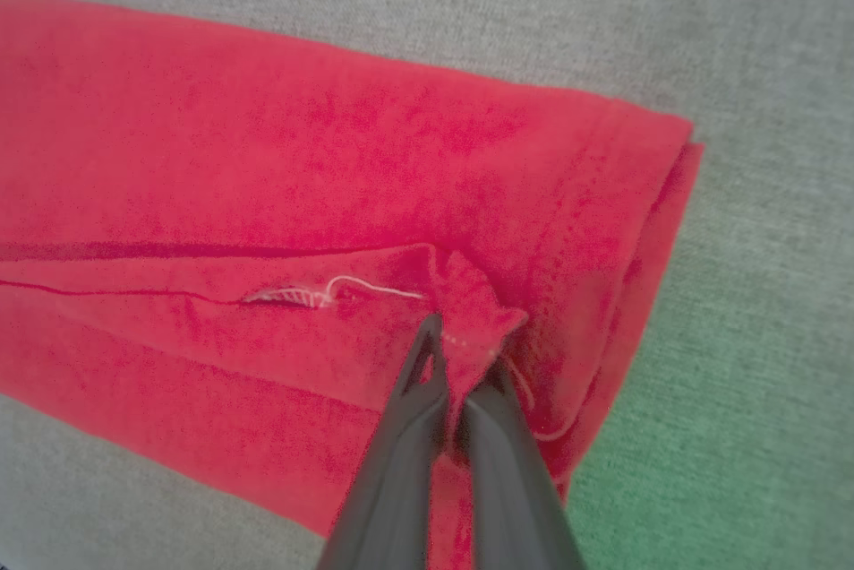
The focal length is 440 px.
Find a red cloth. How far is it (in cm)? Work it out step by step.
Location: (145, 167)
Edges: (206, 482), (290, 38)
Size in the image = sqrt((290 - 206)^2 + (482 - 38)^2) = 452 px
Actual size: about 12.9 cm
Distance = focal length * actual size / size in the image = 440 * 12.9 / 452 = 12.6 cm
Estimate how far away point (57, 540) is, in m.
0.15
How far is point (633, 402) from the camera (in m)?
0.10
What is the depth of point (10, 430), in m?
0.16
